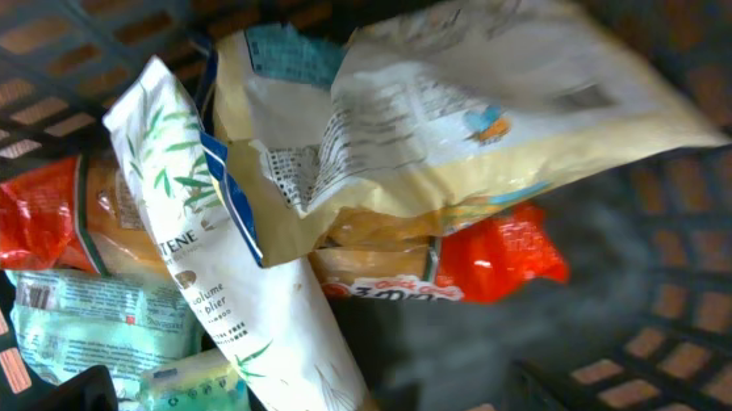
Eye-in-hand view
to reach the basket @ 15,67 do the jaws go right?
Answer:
Nope
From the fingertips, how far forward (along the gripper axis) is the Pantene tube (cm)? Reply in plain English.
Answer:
Around 9.4 cm to go.
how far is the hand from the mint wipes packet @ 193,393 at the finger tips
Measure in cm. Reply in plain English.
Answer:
My estimate: 14.5 cm.
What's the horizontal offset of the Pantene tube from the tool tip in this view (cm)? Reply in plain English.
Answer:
2.4 cm to the left.
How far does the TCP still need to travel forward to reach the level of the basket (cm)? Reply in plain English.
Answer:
12.0 cm along the approach axis.
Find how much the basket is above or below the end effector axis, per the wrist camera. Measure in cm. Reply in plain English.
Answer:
That's 5.8 cm up, gripper frame.
